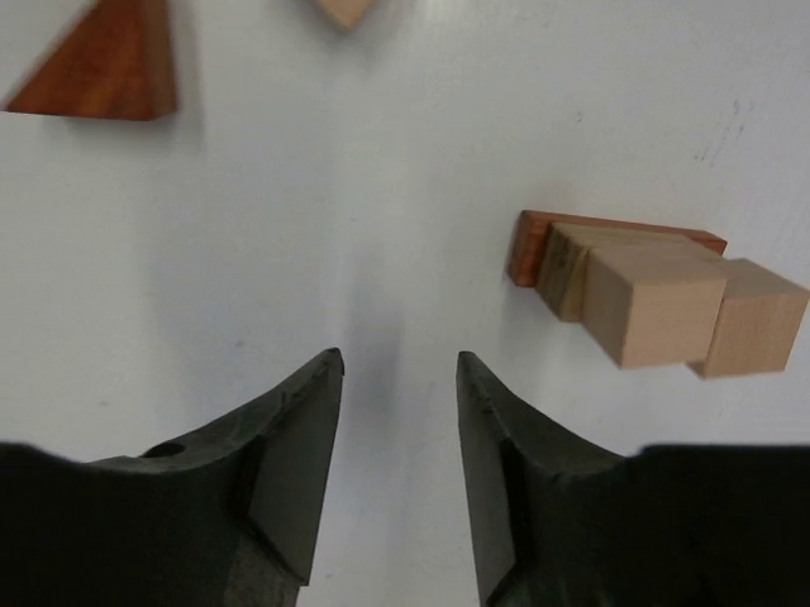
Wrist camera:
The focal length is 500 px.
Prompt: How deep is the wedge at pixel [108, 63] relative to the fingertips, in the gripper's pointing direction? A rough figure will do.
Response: Close to 0.06 meters.

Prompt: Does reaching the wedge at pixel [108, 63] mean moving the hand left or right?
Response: Left.

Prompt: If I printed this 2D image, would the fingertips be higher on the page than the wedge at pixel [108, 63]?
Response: No.

